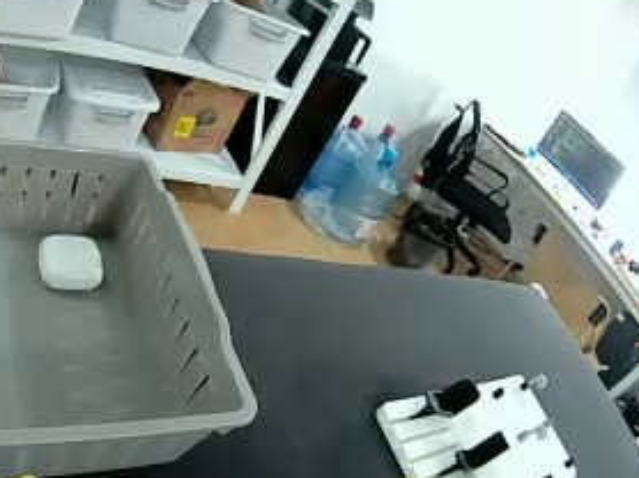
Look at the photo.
Input: Is point (x=63, y=93) in excess of 100 centimetres from the lens? (Y/N)
Output: Y
Input: What depth does the camera see point (x=518, y=332) at? Report lengths in cm. Roughly is fine. Say it as you would aloud.
Output: Seventy-two centimetres
Input: Please compare point (x=44, y=329) and point (x=364, y=5) and say which is nearer to the camera.
Output: Point (x=44, y=329)
Input: Is point (x=463, y=109) or point (x=359, y=440) the nearer one?
Output: Point (x=359, y=440)
Input: Tell me how far it is between point (x=359, y=440) and point (x=518, y=332). Report lengths in cm. Roughly is fine. Say it as you would aloud.
Output: Forty-five centimetres
Input: I want to know how far point (x=318, y=184) is from point (x=44, y=329). Report lengths in cm. Roughly is fine. Say it as you would aloud.
Output: Two hundred three centimetres
